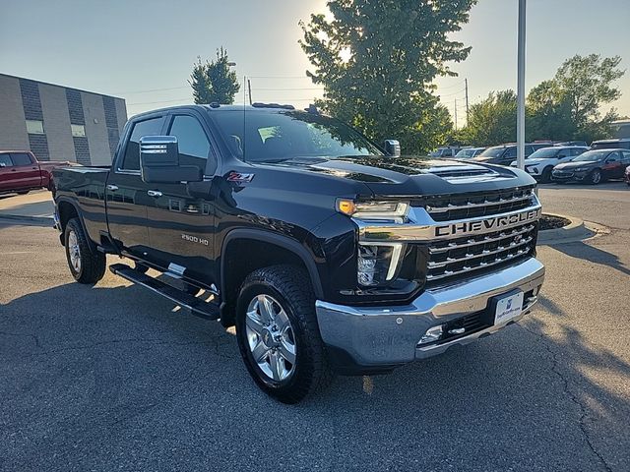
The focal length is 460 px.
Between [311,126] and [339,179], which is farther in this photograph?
[311,126]

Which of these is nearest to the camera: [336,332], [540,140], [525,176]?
[336,332]

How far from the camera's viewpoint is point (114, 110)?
120ft

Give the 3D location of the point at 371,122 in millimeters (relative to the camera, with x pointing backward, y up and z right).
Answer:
(-9109, 2250, 1120)

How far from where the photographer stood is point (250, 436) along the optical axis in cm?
267

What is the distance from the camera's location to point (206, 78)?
3272cm

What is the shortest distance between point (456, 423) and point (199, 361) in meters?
1.99

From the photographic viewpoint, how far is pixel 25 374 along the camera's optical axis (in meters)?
3.47

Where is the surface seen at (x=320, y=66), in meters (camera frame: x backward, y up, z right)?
(-9.34, 3.44, 0.11)

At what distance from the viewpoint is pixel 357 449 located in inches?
99.4

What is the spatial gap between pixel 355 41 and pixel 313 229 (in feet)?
23.9

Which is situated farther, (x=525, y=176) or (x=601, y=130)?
(x=601, y=130)

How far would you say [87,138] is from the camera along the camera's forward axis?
3409 cm

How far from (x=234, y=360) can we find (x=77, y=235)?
326 cm

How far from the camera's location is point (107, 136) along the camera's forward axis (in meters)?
36.1

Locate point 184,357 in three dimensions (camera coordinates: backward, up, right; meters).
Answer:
(-3.74, -0.99, -1.06)

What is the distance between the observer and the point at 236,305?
128 inches

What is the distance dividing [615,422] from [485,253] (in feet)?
3.96

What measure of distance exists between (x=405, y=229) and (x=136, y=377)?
231 centimetres

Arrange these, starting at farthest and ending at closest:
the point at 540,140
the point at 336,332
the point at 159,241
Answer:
the point at 540,140, the point at 159,241, the point at 336,332

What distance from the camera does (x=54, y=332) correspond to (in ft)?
14.1

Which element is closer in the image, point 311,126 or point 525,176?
point 525,176

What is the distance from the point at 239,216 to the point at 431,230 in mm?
1294
